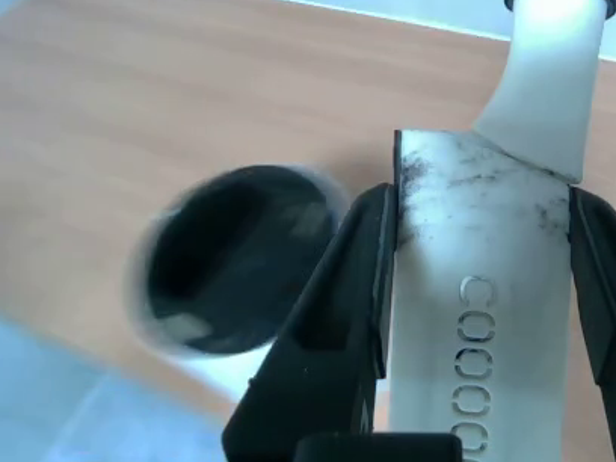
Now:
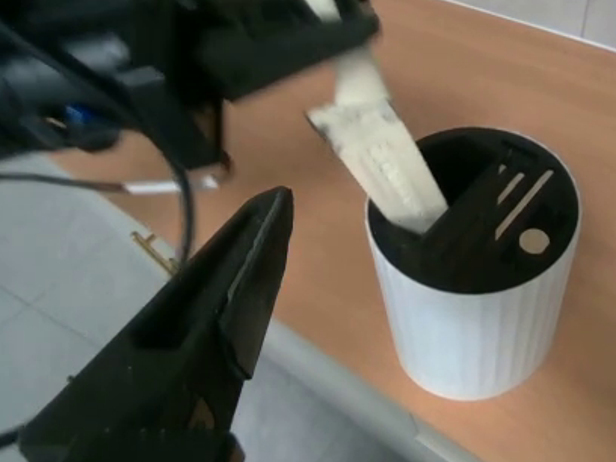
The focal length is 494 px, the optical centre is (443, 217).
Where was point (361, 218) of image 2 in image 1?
hidden
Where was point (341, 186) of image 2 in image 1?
hidden
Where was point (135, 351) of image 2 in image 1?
on the gripper
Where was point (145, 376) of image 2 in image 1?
on the gripper
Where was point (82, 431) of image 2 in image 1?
on the gripper
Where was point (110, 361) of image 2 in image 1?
on the gripper
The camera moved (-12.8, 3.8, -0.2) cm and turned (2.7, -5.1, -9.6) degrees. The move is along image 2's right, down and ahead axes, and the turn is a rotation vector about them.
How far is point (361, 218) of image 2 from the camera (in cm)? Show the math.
Same point in image 1: hidden, so can't triangulate
Estimated depth ≈ 60.1 cm
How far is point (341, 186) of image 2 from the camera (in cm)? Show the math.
Same point in image 1: hidden, so can't triangulate
Estimated depth ≈ 63.9 cm
